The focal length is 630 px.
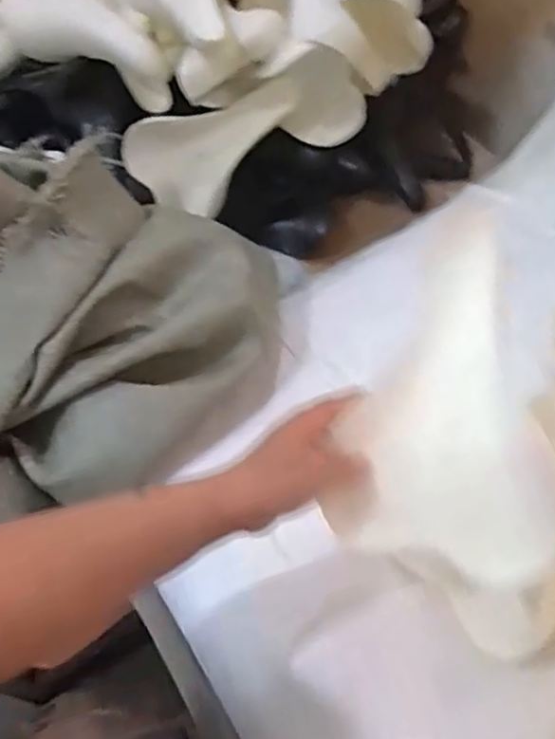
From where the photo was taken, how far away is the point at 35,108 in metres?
1.039

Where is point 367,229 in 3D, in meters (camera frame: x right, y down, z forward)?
(0.148, -0.233, 1.031)

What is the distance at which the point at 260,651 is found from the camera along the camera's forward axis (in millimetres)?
552

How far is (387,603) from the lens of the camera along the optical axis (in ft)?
1.803

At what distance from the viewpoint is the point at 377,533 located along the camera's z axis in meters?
0.464

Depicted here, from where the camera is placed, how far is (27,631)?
383 millimetres

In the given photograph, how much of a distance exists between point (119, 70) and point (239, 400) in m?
0.582

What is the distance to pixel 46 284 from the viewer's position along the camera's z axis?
26.39 inches

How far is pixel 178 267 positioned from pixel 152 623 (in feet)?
1.175

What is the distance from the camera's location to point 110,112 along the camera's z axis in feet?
3.259

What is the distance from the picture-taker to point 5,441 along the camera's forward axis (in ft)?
2.108

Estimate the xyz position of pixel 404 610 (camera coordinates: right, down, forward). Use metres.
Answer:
(0.108, 0.204, 0.545)

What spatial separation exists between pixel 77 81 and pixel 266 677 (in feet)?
2.908

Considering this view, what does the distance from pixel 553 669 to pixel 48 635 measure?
37.7 centimetres

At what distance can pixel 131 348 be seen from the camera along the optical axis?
0.632 meters

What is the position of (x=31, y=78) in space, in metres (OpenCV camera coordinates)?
(-0.395, -0.471, 1.010)

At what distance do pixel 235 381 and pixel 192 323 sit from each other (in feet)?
0.252
